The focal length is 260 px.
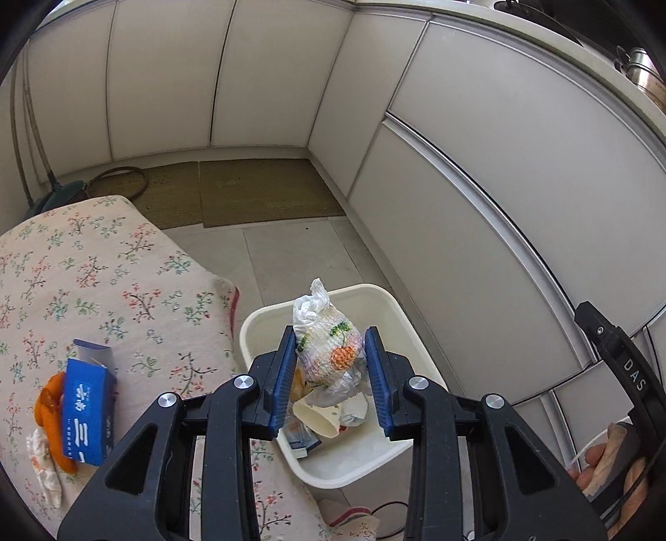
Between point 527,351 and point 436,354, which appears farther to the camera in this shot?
point 436,354

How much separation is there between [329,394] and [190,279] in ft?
0.881

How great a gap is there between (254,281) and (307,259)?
0.569 feet

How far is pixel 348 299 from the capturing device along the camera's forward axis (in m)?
0.371

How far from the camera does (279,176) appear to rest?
950 mm

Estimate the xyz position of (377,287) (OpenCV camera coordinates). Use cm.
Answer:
(6.6, 2.3, 37.7)

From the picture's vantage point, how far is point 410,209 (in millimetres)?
591

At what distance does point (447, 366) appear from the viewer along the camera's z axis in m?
0.563

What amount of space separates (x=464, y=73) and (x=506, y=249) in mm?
372

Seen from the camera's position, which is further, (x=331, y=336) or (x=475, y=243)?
(x=475, y=243)

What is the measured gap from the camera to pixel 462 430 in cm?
6.2

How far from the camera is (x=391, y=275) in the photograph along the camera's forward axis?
2.406 ft

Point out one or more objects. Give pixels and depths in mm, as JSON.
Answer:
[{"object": "white bin", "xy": [400, 321], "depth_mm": 360}, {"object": "crumpled printed wrapper", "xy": [327, 354], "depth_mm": 106}, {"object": "desk", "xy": [125, 283], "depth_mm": 255}]

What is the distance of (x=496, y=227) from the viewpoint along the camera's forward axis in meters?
0.402

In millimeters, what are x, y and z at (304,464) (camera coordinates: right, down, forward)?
(-44, 303, 321)

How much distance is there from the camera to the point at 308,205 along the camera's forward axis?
0.890 metres

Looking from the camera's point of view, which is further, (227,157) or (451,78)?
(227,157)

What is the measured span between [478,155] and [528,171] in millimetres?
111
